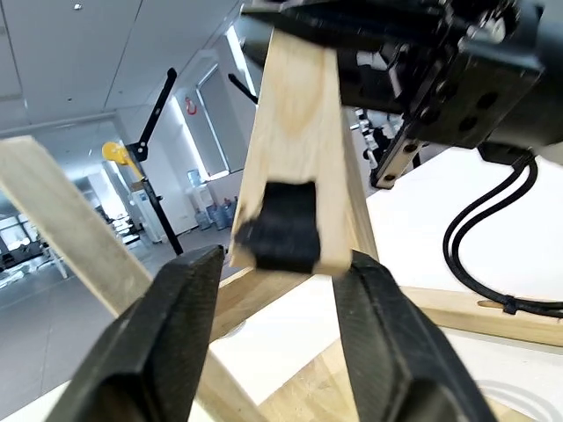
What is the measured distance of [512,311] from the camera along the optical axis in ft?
0.693

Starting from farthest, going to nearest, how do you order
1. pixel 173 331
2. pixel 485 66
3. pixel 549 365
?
1. pixel 549 365
2. pixel 485 66
3. pixel 173 331

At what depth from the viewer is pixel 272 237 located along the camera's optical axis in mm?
79

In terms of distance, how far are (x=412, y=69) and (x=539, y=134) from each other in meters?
0.068

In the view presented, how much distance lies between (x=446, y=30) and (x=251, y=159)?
3.44 inches

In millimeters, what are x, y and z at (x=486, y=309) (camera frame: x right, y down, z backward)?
(174, 67, -227)

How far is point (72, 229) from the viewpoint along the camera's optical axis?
100 millimetres

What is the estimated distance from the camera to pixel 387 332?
6.2 centimetres

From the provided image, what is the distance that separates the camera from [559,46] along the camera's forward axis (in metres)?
0.099

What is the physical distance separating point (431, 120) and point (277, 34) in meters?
0.073

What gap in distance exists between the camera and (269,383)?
0.859 feet

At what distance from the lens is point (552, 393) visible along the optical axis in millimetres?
168

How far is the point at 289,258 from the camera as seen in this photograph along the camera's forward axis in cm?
7.6

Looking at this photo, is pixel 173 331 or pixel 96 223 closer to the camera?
pixel 173 331

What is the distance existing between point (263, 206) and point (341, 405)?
0.187m

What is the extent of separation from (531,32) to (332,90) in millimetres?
75

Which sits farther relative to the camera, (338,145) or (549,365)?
(549,365)

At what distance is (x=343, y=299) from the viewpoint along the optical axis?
0.296ft

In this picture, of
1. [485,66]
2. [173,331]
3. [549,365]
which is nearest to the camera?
[173,331]

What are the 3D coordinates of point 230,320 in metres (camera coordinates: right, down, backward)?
(-0.040, 0.071, -0.210)

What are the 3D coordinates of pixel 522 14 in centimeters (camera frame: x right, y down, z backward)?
(9.0, -8.0, -9.6)

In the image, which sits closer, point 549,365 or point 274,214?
point 274,214

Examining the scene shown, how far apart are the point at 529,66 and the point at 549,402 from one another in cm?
20.0
